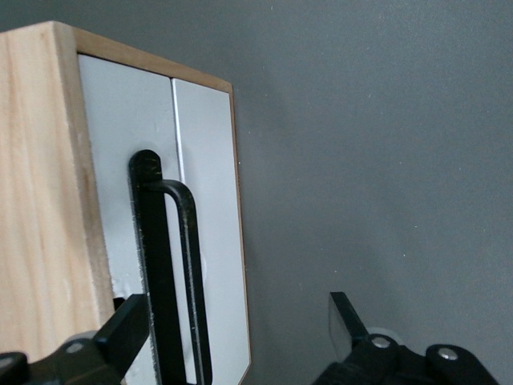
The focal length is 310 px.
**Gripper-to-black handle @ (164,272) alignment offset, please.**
Move 5.7 cm to the left and 0.2 cm up to align with the black handle @ (164,272).

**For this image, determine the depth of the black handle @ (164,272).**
About 22.2 cm.

